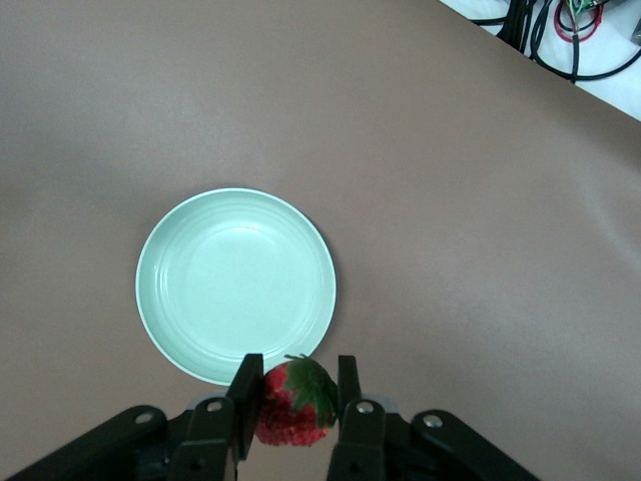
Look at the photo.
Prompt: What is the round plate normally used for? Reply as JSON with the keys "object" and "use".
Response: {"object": "plate", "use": "serving food"}

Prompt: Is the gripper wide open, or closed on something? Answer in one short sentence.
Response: The gripper is closed on a strawberry between its fingers.

Prompt: Give an estimate of the distance between the red strawberry at (287, 406) and the pale green plate at (235, 281).
Response: Approximately 281mm

Prompt: Find the distance between the surface at (48, 259) and the surface at (160, 119).
Response: Approximately 189mm

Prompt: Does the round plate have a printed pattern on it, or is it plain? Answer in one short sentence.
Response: The plate is plain, with no printed pattern.

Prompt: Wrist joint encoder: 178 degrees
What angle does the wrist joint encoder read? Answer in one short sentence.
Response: The wrist joint encoder reads 178 degrees.

Prompt: is the surface at (48, 259) closer than 300mm to the camera
Response: No

